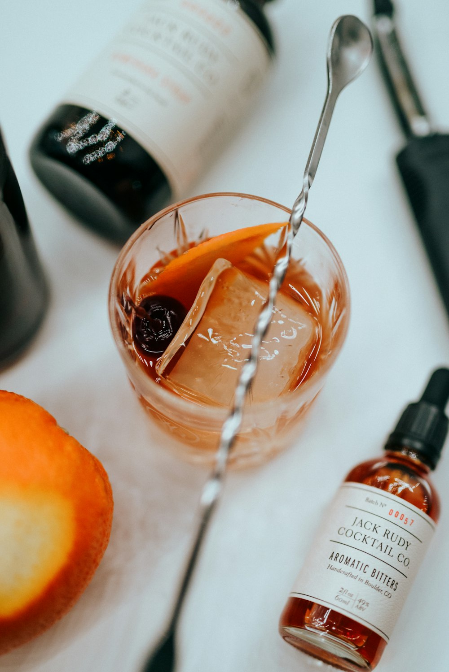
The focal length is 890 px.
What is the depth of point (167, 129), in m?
0.334
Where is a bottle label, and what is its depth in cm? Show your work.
Location: (366, 556)
Edge pixels: (343, 614), (404, 484)
Size in the image = √((404 - 343)² + (614 - 484)²) = 144 px
Physical size ≈ 4.8 cm
Depth = focal length × physical size / size in the image = 890 × 4.8 / 144 = 29.7 cm
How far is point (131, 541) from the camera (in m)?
0.330
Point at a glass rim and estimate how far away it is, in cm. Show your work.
Location: (168, 393)
Edge pixels: (191, 197), (247, 415)
Size in the image = √((247 - 191)² + (415 - 197)²) = 225 px
Physical size ≈ 7.2 cm
Depth = focal length × physical size / size in the image = 890 × 7.2 / 225 = 28.5 cm
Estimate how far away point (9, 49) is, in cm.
39.1
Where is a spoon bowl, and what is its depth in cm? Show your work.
Location: (347, 51)
Edge pixels: (337, 95), (354, 16)
Size in the image = √((354 - 337)² + (95 - 16)²) = 81 px
Physical size ≈ 2.8 cm
Depth = focal length × physical size / size in the image = 890 × 2.8 / 81 = 30.8 cm
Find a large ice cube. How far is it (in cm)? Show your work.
Location: (231, 340)
Edge pixels: (157, 369), (307, 314)
Size in the image = √((307 - 157)² + (369 - 314)²) = 160 px
Physical size ≈ 5.6 cm
Depth = focal length × physical size / size in the image = 890 × 5.6 / 160 = 31.1 cm
